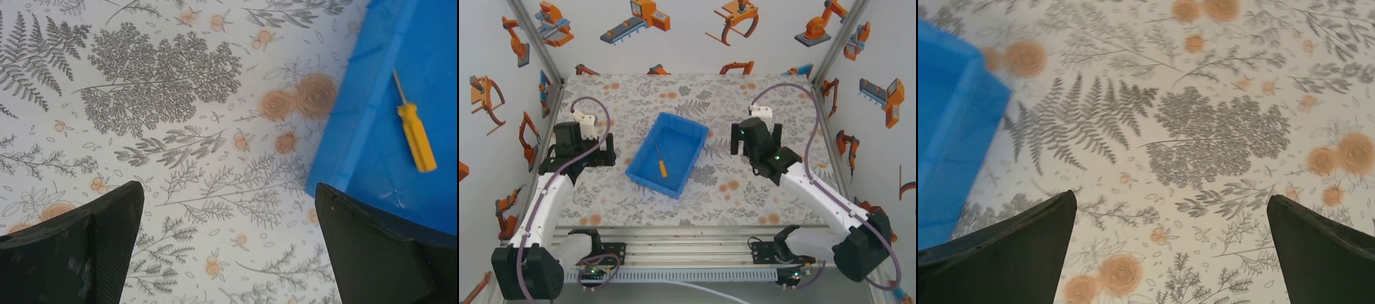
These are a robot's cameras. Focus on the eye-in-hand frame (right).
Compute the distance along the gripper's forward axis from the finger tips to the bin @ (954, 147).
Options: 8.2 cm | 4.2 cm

8.2 cm

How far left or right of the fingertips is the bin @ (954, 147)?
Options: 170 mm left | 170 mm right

170 mm left

